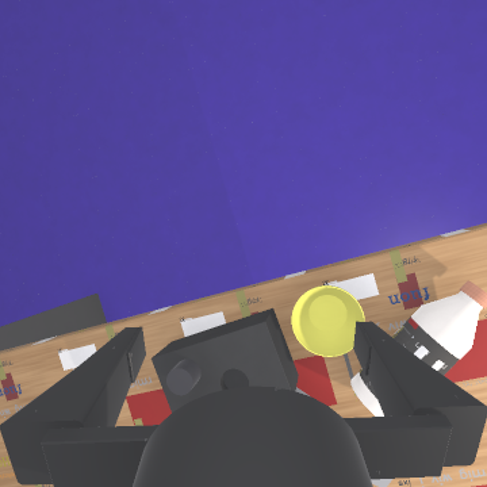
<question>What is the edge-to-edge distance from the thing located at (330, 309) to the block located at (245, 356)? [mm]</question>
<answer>21</answer>
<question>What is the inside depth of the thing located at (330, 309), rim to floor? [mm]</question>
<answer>33</answer>
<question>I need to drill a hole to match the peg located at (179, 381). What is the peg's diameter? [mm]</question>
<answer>31</answer>
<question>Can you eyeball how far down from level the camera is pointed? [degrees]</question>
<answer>75</answer>
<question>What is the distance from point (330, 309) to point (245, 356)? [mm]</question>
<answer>116</answer>
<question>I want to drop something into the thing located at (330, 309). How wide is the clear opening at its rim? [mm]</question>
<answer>79</answer>
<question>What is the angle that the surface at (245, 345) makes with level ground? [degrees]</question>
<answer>0</answer>
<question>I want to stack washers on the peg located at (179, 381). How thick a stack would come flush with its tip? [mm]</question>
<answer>25</answer>
